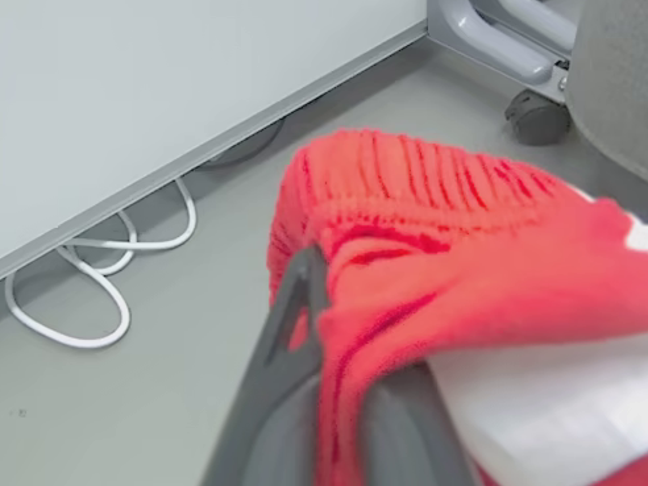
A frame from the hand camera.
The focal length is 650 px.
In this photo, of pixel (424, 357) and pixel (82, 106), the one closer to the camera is pixel (424, 357).
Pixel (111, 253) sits 65.3 cm from the camera.
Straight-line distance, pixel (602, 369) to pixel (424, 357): 2.5 cm.
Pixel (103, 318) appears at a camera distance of 60.8 cm.
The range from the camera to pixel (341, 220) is 10.1 cm.
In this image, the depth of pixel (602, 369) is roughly 8.8 cm.
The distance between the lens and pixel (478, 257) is 9.0 cm.
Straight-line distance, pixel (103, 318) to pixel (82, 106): 19.9 cm.
